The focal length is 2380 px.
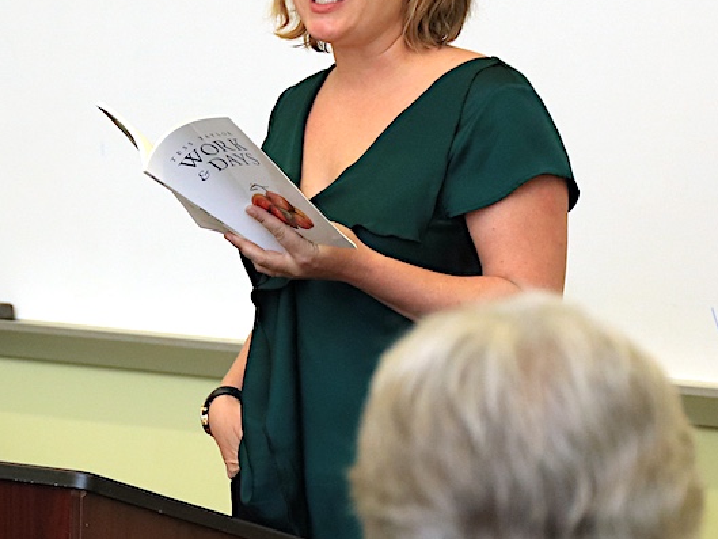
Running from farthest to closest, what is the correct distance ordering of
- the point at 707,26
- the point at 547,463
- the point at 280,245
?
1. the point at 707,26
2. the point at 280,245
3. the point at 547,463

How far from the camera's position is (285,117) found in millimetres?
2705

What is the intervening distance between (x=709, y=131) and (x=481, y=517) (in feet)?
7.12

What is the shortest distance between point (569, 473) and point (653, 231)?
2.19m

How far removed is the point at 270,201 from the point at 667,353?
126 centimetres

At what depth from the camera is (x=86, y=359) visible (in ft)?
12.9

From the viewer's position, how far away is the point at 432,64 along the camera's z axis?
2.61m

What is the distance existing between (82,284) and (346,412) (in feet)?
4.88

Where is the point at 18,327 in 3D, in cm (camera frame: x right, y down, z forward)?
(-57, 10, 397)

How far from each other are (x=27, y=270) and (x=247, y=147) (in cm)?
181

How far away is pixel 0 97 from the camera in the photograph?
4018mm

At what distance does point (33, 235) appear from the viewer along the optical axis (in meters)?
4.00

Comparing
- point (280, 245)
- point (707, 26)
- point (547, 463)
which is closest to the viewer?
point (547, 463)

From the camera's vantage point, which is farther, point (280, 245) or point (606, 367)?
point (280, 245)

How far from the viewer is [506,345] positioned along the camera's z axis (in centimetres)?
130

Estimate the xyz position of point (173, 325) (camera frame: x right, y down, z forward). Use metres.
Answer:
(-0.30, 0.09, 3.87)

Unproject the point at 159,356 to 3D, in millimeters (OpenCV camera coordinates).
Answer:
(-324, 141, 3853)

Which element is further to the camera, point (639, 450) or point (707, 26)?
point (707, 26)

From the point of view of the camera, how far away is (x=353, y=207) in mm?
2553

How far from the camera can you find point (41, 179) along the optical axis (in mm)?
3981

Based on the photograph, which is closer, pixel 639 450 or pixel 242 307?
pixel 639 450

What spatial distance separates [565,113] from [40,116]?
3.15 feet

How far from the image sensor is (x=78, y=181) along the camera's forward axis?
3944 millimetres
